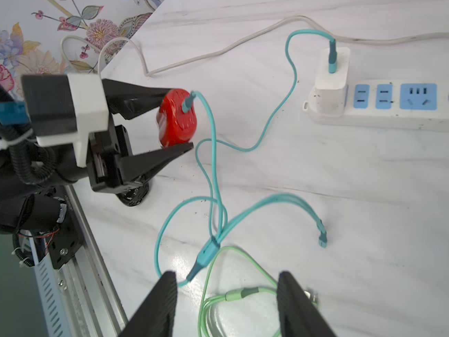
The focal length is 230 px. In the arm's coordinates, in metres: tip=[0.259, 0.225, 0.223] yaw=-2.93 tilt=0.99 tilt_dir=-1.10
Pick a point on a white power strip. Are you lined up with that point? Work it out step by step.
White power strip: pixel (448, 105)
Spot straight below the gripper: (295, 286)
Gap right in the image ≈ 0.188 m
Gap up in the image ≈ 0.163 m
Image right, in the arm's axes = (cos(yaw), sin(yaw)) = (cos(-2.93), sin(-2.93)) = (-0.978, -0.210)
Image up, in the arm's axes = (-sin(yaw), cos(yaw)) = (0.210, -0.978)
Move = gap right × image right + gap up × image up = 0.188 × (-0.978, -0.210) + 0.163 × (0.210, -0.978) = (-0.150, -0.199) m
Goal = tip + move = (0.259, 0.225) + (-0.150, -0.199) = (0.109, 0.026) m
Distance to move = √((-0.150)² + (-0.199)²) = 0.249 m
Lined up (within 0.02 m)? 0.249 ≥ 0.02, so no
